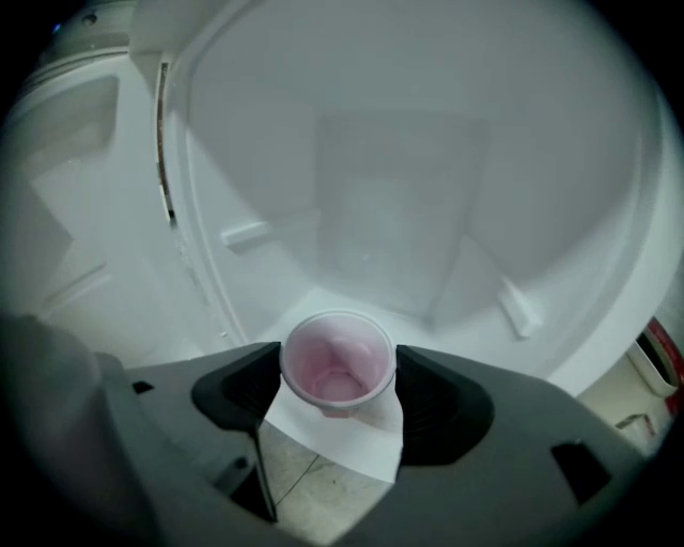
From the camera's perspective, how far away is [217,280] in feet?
0.426

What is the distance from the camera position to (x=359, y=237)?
203 millimetres

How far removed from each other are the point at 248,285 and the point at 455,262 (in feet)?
0.760

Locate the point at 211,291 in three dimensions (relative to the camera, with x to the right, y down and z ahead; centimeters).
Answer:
(-12.7, 2.2, 13.1)

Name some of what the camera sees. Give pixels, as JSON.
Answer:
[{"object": "small translucent pink cup", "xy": [337, 373]}]

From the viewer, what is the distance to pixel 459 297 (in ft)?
0.551

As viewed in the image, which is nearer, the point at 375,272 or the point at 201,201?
the point at 201,201

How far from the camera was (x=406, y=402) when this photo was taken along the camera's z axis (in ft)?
0.204

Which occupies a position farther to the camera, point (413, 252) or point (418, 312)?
point (418, 312)

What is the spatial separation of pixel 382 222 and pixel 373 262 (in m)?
0.053

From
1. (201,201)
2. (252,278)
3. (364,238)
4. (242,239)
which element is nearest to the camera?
(201,201)

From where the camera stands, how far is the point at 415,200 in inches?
6.21

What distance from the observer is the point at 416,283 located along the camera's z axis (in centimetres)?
19.8

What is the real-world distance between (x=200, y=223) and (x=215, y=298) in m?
0.075

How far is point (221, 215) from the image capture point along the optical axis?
0.116 metres

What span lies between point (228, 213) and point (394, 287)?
20.9 centimetres

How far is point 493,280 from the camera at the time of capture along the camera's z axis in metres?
0.133

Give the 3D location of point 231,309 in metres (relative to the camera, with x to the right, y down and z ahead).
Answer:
(-0.118, 0.044, 0.149)
